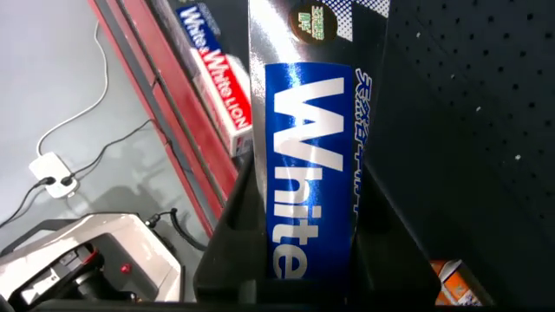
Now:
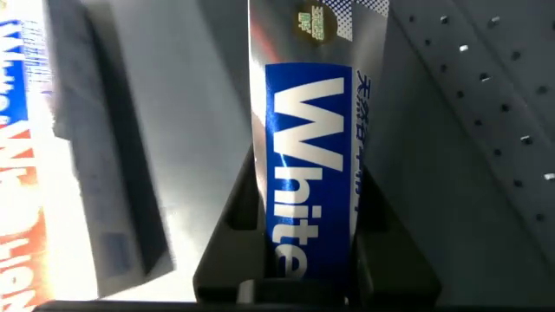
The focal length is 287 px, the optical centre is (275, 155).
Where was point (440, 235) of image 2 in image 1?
[411, 117]
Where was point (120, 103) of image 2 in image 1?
hidden
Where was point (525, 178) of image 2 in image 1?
[447, 84]
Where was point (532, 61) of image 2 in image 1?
[441, 23]
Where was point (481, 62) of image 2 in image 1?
[419, 28]
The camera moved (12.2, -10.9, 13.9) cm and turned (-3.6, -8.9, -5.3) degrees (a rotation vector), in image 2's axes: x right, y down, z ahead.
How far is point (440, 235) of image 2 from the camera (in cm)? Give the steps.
Match in image 1: (411, 117)
Lens distortion: small
Corrected for the turn = (411, 117) rotated by (3.6, 8.9, 5.3) degrees = (476, 110)
Parallax in y = 110 - 235 = -125 px
Pixels from centre = 110 - 155 = -45 px
Depth = (focal length × move down - pixels from centre × move ahead) / parallax = (287 × (-10.9) - (-45) × 13.9) / (-125) = (-3128.3 - (-625.5)) / (-125) = -2502.8 / (-125) = 20.0 cm
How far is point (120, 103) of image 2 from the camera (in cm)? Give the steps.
Match in image 1: hidden, so can't triangulate
Estimated depth ≈ 22.0 cm
